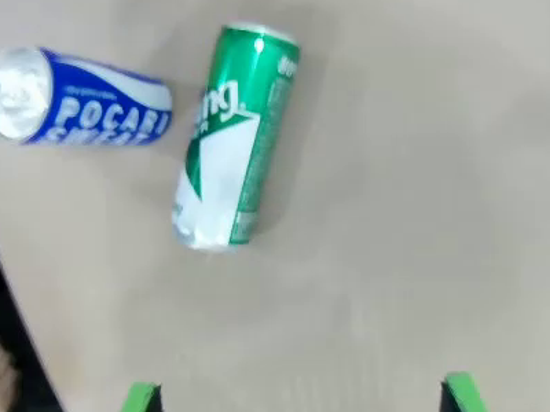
Q: The green can seen at (235, 133) — how wide is it in reality? Use cm. No need to be exact.
A: Looks like 5 centimetres.
Q: Measure the green can seen at (235, 133) for me, longest side. Use cm. No need to be exact.
A: Roughly 14 centimetres at its longest.
Q: Which object has the greater depth, the blue can seen at (77, 99) or the green can seen at (235, 133)?
A: I'd go with the green can.
